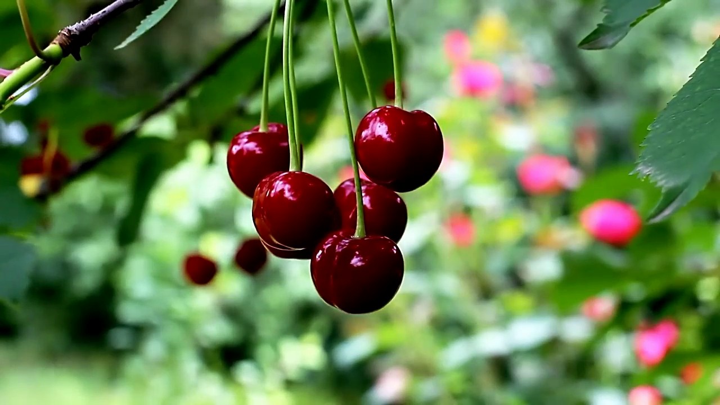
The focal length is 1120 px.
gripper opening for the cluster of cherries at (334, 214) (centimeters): 4.9
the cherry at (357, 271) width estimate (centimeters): 2.2
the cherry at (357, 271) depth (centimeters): 26.4
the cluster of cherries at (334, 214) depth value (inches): 10.7
